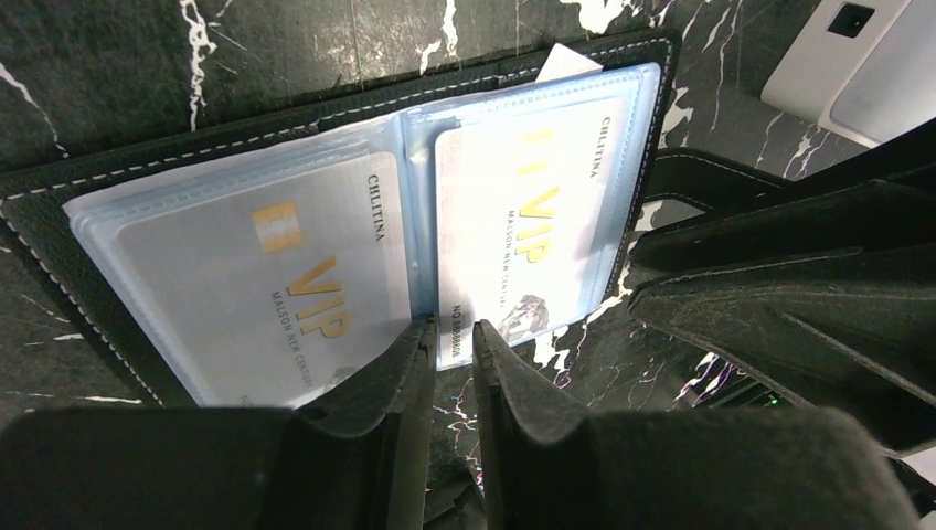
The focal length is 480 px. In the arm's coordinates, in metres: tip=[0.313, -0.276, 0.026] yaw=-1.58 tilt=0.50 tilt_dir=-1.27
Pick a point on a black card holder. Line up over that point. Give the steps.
Black card holder: at (40, 188)
Spot straight below the gripper: (451, 326)
Error right in the image ≈ -0.078 m
Error up in the image ≈ 0.067 m
Image right, in the arm's axes = (cos(yaw), sin(yaw)) = (cos(-1.58), sin(-1.58)) = (-0.009, -1.000)
Image up, in the arm's axes = (-sin(yaw), cos(yaw)) = (1.000, -0.009)
Move = error right * image right + error up * image up = -0.078 * (-0.009, -1.000) + 0.067 * (1.000, -0.009) = (0.068, 0.077) m
Goal = tip + move = (0.313, -0.276) + (0.068, 0.077) = (0.381, -0.199) m
Length of the move = sqrt(0.068^2 + 0.077^2) = 0.103 m
Lined up before the move (within 0.02 m)? 0.103 >= 0.02, so no
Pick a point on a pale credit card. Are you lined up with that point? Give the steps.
Pale credit card: at (524, 166)
Spot straight below the gripper: (451, 326)
Error right in the image ≈ 0.021 m
Error up in the image ≈ 0.051 m
Image right, in the arm's axes = (cos(yaw), sin(yaw)) = (cos(-1.58), sin(-1.58)) = (-0.009, -1.000)
Image up, in the arm's axes = (-sin(yaw), cos(yaw)) = (1.000, -0.009)
Move = error right * image right + error up * image up = 0.021 * (-0.009, -1.000) + 0.051 * (1.000, -0.009) = (0.051, -0.021) m
Goal = tip + move = (0.313, -0.276) + (0.051, -0.021) = (0.364, -0.297) m
Length of the move = sqrt(0.051^2 + (-0.021)^2) = 0.055 m
Lined up (within 0.02 m)? 0.055 >= 0.02, so no
